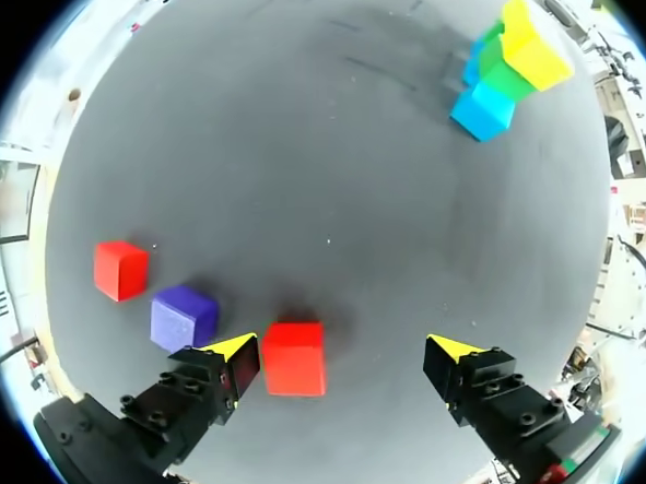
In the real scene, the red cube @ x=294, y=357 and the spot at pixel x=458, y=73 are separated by 220 mm, point to point.
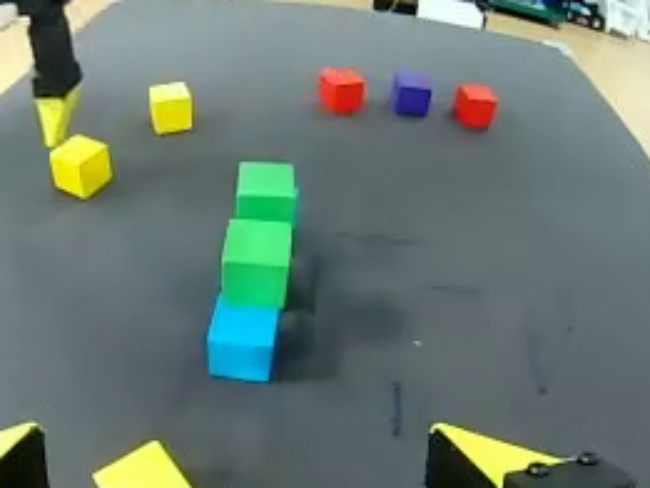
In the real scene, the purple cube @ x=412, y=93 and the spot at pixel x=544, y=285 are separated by 219 mm, point to point.
